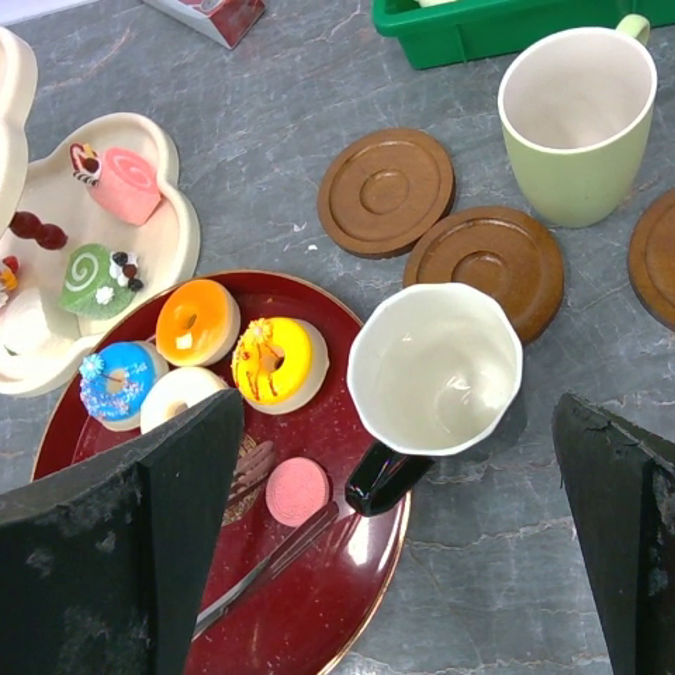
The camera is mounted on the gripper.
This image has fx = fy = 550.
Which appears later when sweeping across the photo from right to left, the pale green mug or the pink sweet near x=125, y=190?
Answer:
the pink sweet
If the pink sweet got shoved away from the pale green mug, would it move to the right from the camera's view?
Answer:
no
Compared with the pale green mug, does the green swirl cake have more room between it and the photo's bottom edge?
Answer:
no
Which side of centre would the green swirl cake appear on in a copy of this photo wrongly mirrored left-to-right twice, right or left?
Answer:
left
